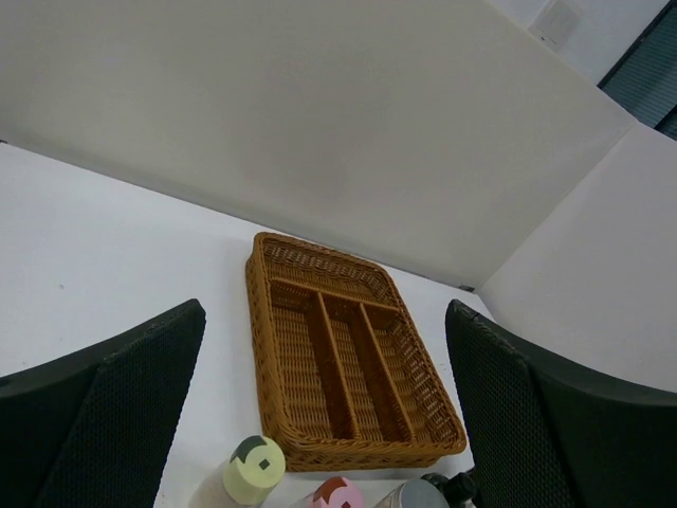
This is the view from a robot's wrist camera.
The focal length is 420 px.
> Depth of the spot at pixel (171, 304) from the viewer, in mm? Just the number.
574
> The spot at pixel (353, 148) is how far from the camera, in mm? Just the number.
822
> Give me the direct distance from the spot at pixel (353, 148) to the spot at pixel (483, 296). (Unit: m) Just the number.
0.617
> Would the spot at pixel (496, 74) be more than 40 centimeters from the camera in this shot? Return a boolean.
True
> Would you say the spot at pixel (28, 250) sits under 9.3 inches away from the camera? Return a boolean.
False
